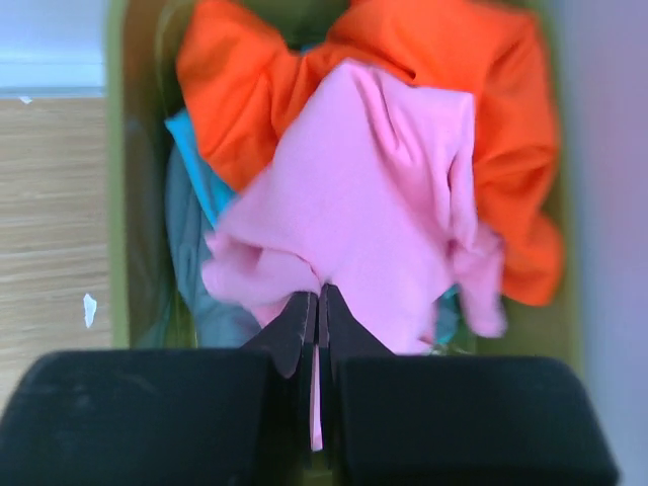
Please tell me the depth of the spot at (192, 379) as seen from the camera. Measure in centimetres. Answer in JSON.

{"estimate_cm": 3.3}

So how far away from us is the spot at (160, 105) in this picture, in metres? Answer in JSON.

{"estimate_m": 0.265}

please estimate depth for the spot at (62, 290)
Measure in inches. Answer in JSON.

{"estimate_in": 13.6}

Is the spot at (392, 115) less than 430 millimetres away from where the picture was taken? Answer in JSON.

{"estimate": true}

